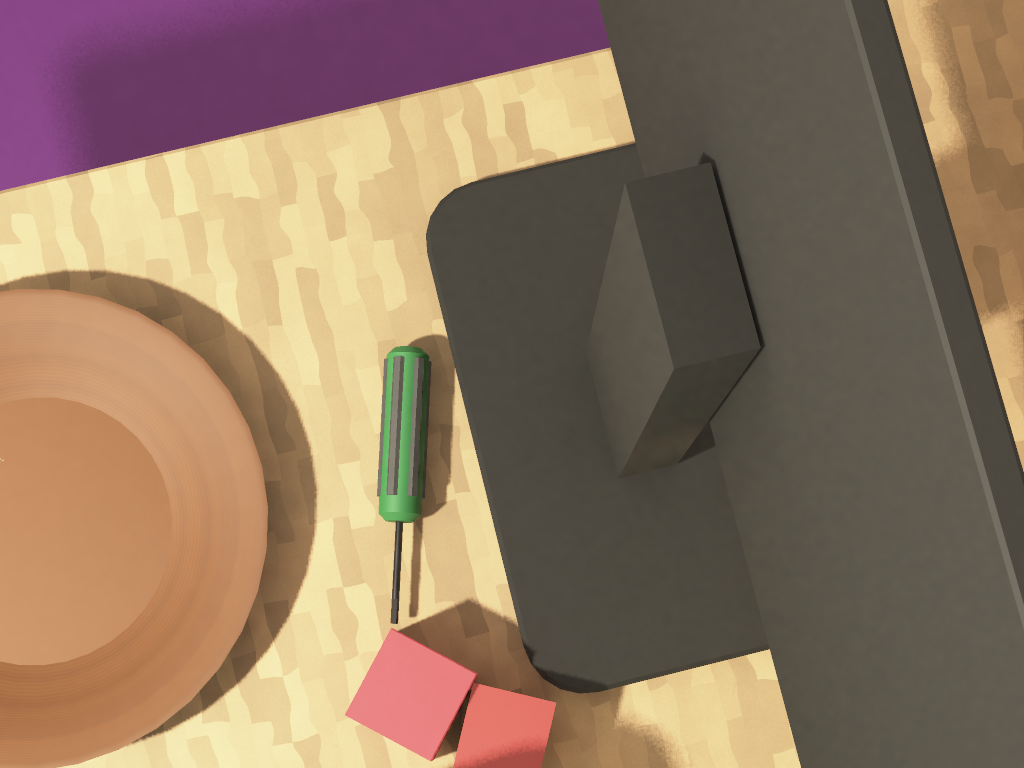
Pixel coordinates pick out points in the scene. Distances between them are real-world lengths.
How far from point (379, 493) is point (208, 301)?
11.2 cm

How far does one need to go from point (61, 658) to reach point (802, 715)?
0.32 meters

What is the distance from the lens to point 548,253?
2.735ft

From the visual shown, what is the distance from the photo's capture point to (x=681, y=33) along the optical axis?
22.32 inches

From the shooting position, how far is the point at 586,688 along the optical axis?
0.81 m

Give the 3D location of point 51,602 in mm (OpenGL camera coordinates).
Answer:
(-189, -90, -815)

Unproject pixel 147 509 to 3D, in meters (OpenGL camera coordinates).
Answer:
(-0.151, -0.052, -0.822)

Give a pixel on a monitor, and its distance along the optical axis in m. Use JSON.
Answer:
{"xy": [791, 374], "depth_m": 0.525}

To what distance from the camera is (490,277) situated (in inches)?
32.75

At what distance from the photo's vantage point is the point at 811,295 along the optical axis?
1.557 feet

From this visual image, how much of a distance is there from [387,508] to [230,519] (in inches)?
2.53

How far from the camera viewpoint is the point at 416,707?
2.543 feet

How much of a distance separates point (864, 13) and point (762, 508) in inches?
10.90

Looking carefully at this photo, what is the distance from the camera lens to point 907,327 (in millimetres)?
390

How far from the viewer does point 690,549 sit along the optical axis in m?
0.81

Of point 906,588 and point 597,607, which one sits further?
point 597,607

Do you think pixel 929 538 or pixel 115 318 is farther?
pixel 115 318
